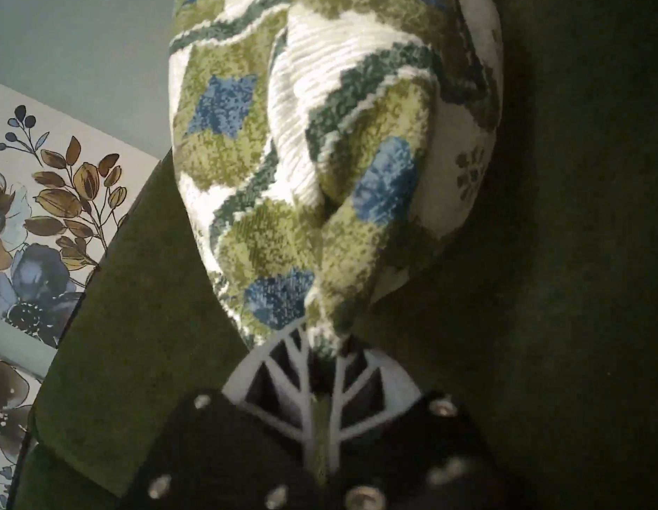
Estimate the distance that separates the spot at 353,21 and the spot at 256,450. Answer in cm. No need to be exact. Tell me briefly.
Somewhere around 11 cm.
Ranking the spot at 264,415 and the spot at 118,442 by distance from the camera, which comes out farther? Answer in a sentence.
The spot at 118,442 is more distant.
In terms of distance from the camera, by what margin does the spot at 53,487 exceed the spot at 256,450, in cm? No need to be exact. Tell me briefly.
Around 41 cm deeper.
